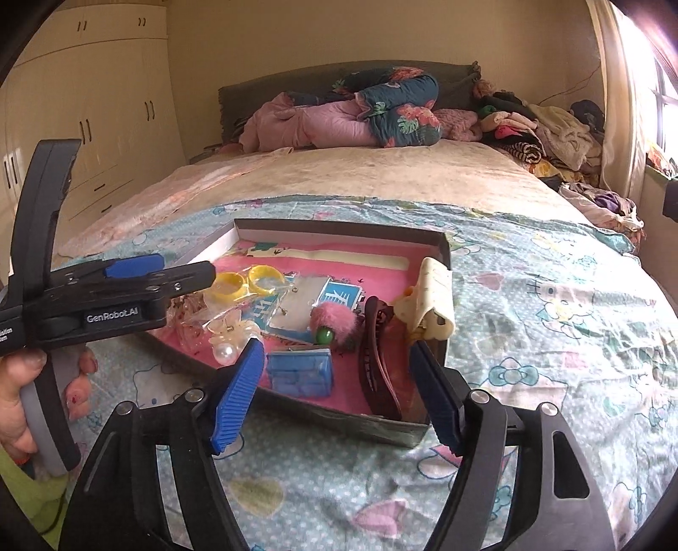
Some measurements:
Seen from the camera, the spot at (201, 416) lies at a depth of 0.07 m.
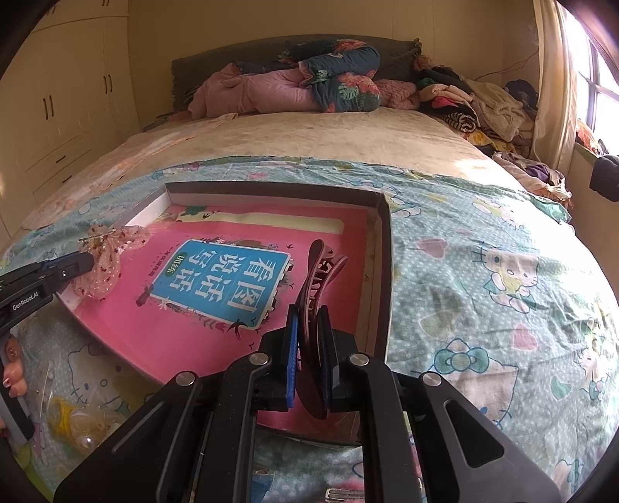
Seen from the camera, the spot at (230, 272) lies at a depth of 0.20 m.
